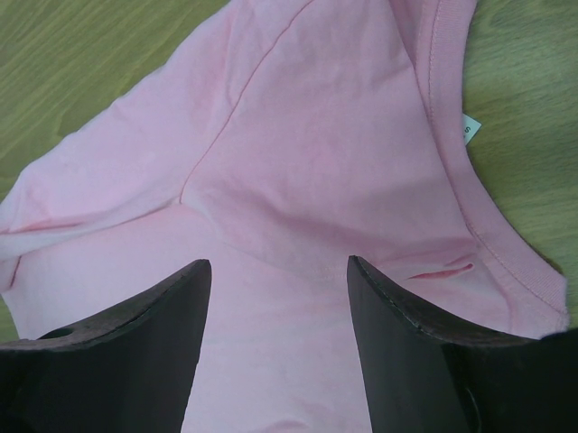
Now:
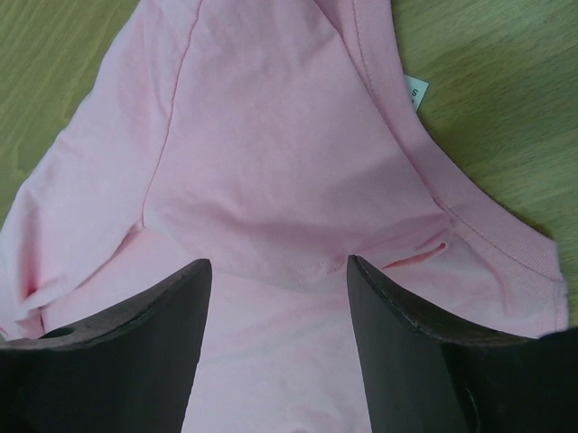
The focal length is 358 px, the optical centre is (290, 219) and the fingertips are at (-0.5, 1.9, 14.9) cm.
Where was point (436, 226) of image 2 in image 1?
[465, 249]
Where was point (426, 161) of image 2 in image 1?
[466, 190]
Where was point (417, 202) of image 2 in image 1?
[451, 225]
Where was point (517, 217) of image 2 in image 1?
[535, 251]
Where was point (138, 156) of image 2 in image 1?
[192, 136]
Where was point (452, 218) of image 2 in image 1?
[478, 244]
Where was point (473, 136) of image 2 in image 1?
[504, 174]
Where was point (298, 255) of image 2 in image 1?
[331, 254]
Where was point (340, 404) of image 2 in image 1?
[336, 398]
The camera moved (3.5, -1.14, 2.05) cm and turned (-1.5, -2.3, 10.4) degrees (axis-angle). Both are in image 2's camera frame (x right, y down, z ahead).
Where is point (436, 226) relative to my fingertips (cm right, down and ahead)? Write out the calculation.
Same point in image 1: (465, 249)
Lens distortion: small
Corrected for the turn = (465, 249) rotated by (1.5, 2.3, -10.4) degrees = (485, 206)
Disparity in x = 485 - 436 = 49 px
Pixels from centre = 485 - 290 = 195 px
Depth = (focal length · move right - pixels from centre · move ahead) / disparity = (358 · 3.5 - 195 · 2.05) / 49 = (1253 - 399.75) / 49 = 853.25 / 49 = 17.4 cm
Right of the camera = (x - centre x) · depth / focal length = (436 - 290) · 17.4 / 358 = 7.1 cm
Down from the camera = (y - centre y) · depth / focal length = (226 - 219) · 17.4 / 358 = 0.3 cm
From the fingertips = (right, down, depth) - fingertips = (7.1, 0.3, 17.4) - (-0.5, 1.9, 14.9) = (7.6, -1.6, 2.5) cm
Is that point where the fingertips would close? no
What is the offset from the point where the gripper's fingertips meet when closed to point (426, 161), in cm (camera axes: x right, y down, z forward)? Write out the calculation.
Same point in image 1: (466, 190)
Lens distortion: small
Corrected for the turn = (466, 190) rotated by (1.5, 2.3, -10.4) degrees = (476, 146)
Disparity in x = 476 - 426 = 50 px
Pixels from centre = 476 - 290 = 186 px
Depth = (focal length · move right - pixels from centre · move ahead) / disparity = (358 · 3.5 - 186 · 2.05) / 50 = (1253 - 381.3) / 50 = 871.7 / 50 = 17.4 cm
Right of the camera = (x - centre x) · depth / focal length = (426 - 290) · 17.4 / 358 = 6.6 cm
Down from the camera = (y - centre y) · depth / focal length = (161 - 219) · 17.4 / 358 = -2.8 cm
From the fingertips = (right, down, depth) - fingertips = (6.6, -2.8, 17.4) - (-0.5, 1.9, 14.9) = (7.1, -4.7, 2.5) cm
Is that point where the fingertips would close? no
